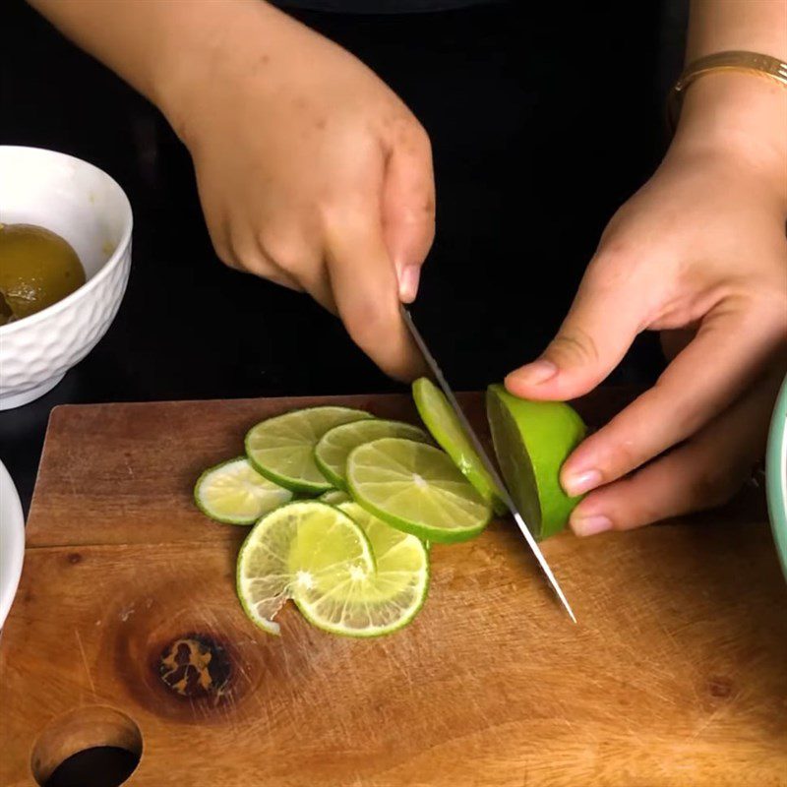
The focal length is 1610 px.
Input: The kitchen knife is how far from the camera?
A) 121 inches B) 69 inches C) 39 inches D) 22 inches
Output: D) 22 inches
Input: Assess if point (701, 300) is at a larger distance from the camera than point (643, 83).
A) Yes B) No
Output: B) No
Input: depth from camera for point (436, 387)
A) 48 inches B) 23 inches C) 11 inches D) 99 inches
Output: B) 23 inches
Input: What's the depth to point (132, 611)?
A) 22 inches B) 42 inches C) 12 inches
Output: A) 22 inches
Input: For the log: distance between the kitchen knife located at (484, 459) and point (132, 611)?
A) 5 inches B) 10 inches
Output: A) 5 inches
